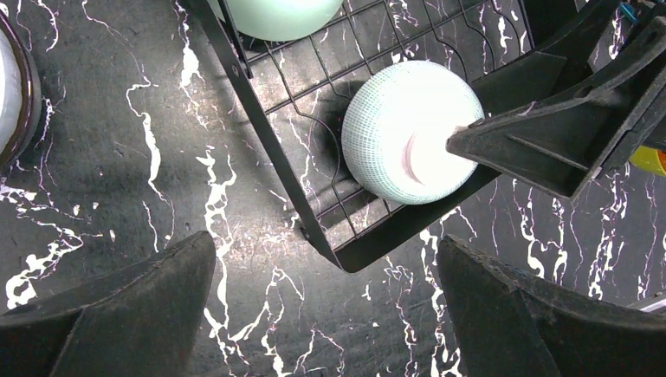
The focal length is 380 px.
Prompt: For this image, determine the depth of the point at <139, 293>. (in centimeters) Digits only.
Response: 8.9

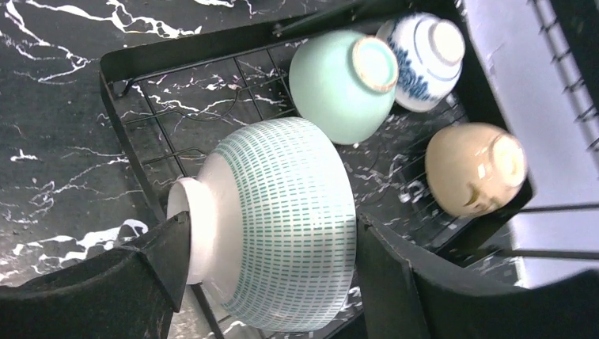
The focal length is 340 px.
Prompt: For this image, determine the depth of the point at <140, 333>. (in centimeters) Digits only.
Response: 9.2

